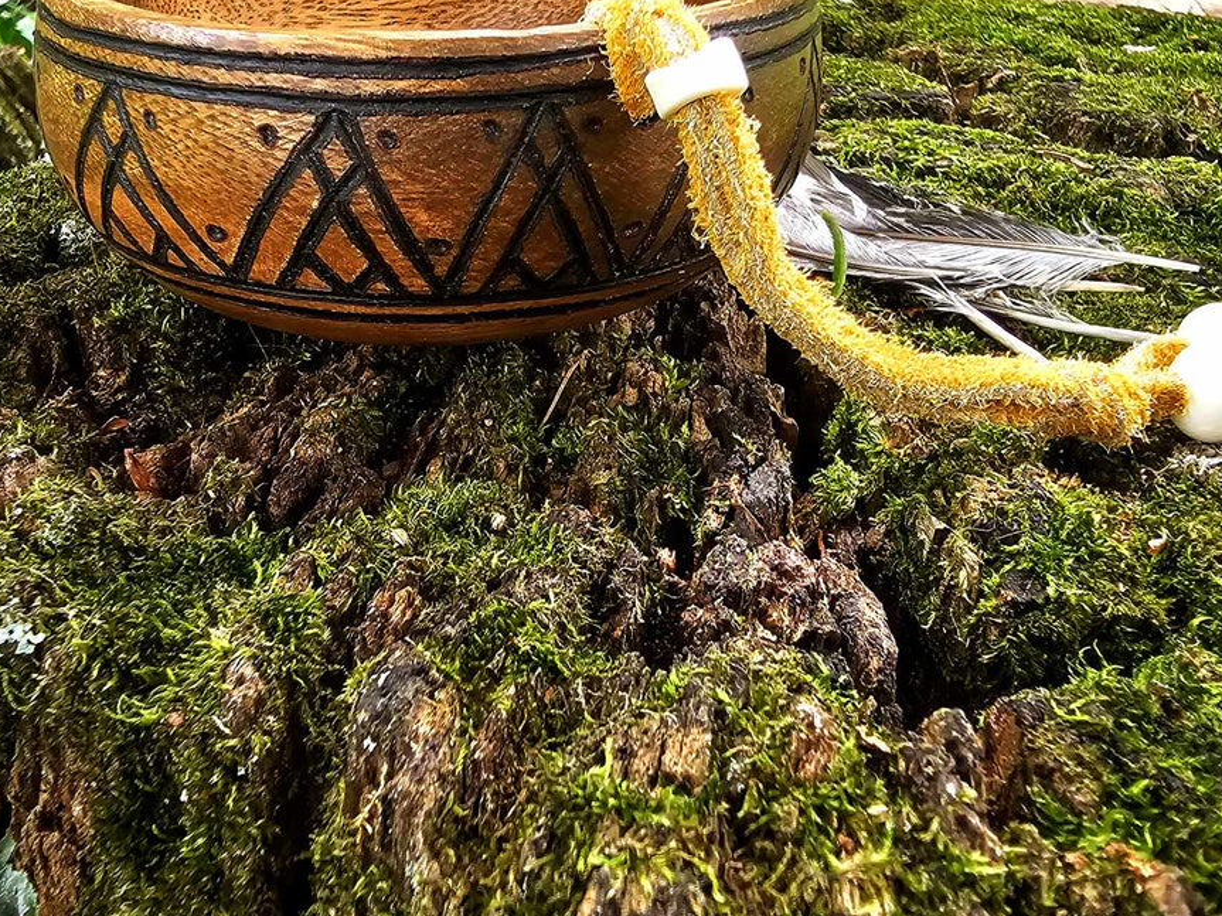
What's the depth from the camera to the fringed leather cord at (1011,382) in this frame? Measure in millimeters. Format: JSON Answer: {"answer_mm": 295}
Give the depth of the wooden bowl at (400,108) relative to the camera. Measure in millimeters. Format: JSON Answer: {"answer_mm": 283}
